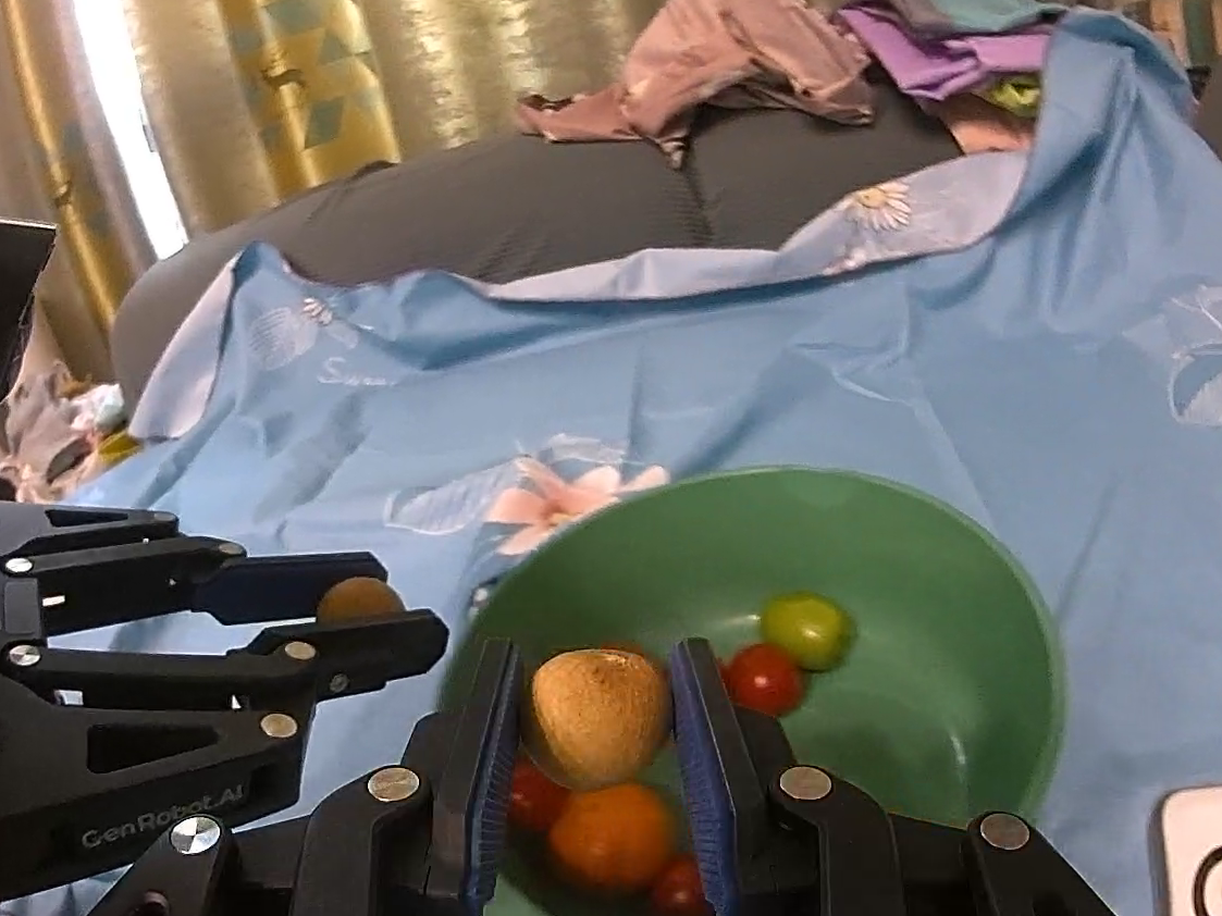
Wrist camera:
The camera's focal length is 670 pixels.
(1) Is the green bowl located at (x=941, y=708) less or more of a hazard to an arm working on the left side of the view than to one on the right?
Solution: less
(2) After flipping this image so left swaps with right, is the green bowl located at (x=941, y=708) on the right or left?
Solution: left
